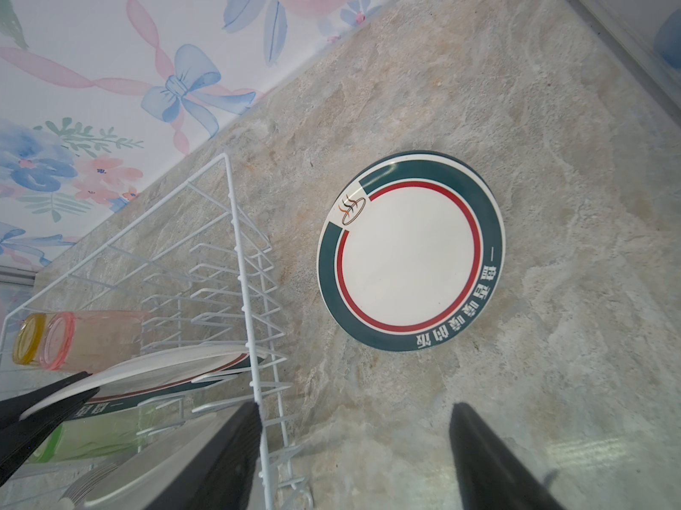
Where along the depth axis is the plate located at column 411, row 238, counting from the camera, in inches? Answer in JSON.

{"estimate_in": 11.1}

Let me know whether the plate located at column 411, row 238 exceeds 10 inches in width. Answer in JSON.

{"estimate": false}

